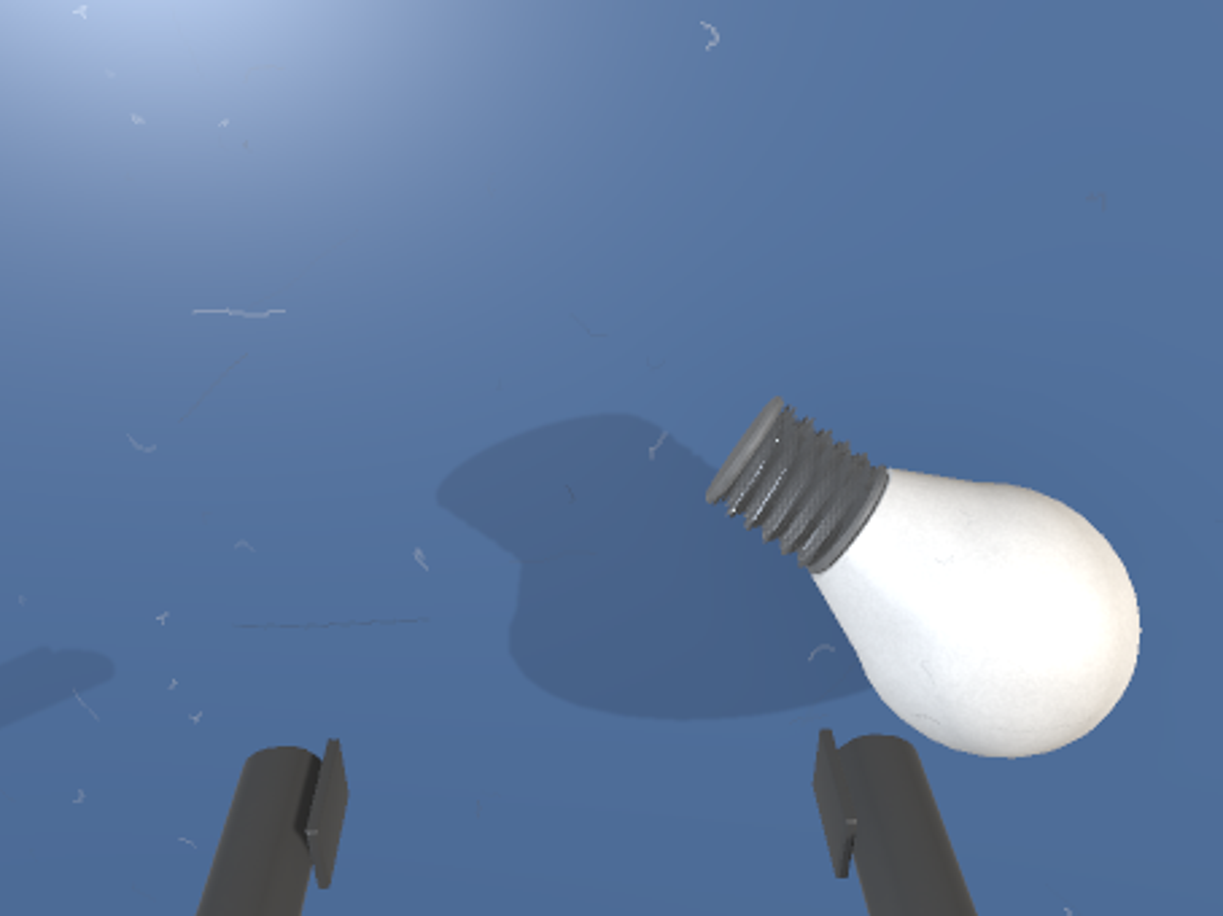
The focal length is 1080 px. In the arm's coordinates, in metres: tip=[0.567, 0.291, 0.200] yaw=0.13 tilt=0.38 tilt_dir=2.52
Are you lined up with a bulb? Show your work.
Bulb: at (946, 588)
Where the gripper would land: (711, 484)
Offset right in the image ~ 0.048 m
Offset up in the image ~ 0.001 m
Image right, in the arm's axes = (cos(yaw), sin(yaw)) = (cos(0.13), sin(0.13)) = (0.992, 0.130)
Image up, in the arm's axes = (-sin(yaw), cos(yaw)) = (-0.130, 0.992)
Move = offset right * image right + offset up * image up = 0.048 * (0.992, 0.130) + 0.001 * (-0.130, 0.992) = (0.047, 0.007) m
Goal = tip + move = (0.567, 0.291) + (0.047, 0.007) = (0.614, 0.298) m
Distance to move = sqrt(0.047**2 + 0.007**2) = 0.048 m
Lined up (within 0.02 m)? 0.048 >= 0.02, so no
